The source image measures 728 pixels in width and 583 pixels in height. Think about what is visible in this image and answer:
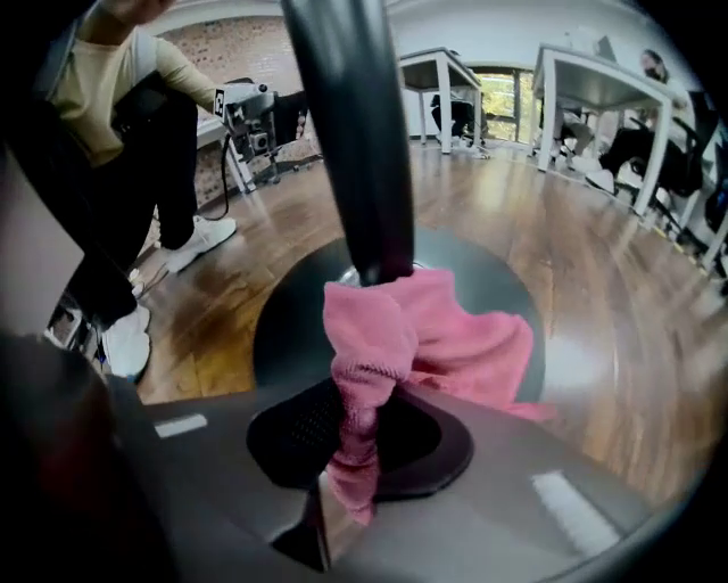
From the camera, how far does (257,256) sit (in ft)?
1.063

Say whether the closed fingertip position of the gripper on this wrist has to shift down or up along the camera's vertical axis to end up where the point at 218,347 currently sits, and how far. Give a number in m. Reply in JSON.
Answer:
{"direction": "down", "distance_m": 0.026}

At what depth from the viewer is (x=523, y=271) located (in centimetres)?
17.3

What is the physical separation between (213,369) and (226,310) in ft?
0.326

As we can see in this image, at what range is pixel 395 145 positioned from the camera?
0.248 ft

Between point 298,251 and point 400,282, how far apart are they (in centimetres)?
23.3

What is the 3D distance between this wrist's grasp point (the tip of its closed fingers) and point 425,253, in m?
0.154

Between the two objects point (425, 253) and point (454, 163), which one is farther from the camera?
point (454, 163)

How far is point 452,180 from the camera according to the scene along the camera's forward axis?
1.546 feet

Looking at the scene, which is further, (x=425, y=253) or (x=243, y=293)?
(x=243, y=293)

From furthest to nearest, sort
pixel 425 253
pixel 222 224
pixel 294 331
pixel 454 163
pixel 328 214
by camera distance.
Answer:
1. pixel 454 163
2. pixel 222 224
3. pixel 328 214
4. pixel 425 253
5. pixel 294 331

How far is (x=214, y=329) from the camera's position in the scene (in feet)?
0.664

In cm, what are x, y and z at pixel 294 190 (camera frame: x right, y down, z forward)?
(-34.4, -46.9, 73.6)

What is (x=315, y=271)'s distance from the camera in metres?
0.218

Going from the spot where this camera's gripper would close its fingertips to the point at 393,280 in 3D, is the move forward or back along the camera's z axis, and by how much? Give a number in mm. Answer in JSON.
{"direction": "forward", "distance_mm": 29}

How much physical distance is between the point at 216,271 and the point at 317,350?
36.9 cm

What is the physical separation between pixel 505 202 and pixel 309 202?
1.854 feet

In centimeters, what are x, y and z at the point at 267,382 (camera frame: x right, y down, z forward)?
(-8.5, 8.3, 12.8)

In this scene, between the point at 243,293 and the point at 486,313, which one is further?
the point at 243,293

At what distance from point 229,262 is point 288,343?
0.332m

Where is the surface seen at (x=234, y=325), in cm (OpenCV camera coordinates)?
(-18.0, 5.2, 20.2)

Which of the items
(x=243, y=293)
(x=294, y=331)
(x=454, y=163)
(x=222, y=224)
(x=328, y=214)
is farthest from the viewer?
(x=454, y=163)

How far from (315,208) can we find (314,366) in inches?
17.55

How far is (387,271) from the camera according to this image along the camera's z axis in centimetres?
12.8

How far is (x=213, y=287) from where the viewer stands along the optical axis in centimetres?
28.3

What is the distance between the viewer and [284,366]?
0.450 ft

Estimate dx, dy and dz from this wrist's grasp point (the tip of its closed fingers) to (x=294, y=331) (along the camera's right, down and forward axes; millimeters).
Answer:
(-63, -9, 54)
